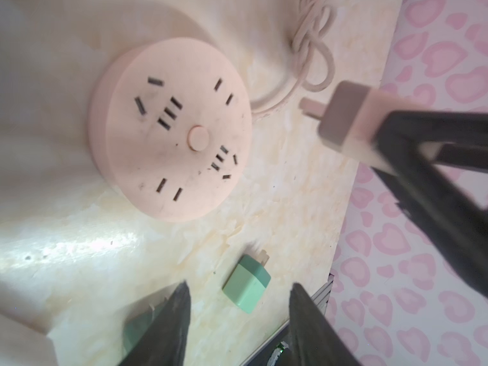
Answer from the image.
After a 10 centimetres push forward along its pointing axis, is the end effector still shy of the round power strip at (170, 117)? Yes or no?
No.
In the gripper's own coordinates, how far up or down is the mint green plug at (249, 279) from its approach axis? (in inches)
Down 4.2 inches.
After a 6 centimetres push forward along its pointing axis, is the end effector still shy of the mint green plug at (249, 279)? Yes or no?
Yes.
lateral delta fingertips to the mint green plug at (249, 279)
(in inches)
Right 0.4 inches.
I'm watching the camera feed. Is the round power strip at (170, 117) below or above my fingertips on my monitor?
Above.
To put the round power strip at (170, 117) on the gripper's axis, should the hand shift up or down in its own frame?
Up.
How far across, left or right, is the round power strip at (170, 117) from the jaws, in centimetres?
Left 3.6 centimetres.
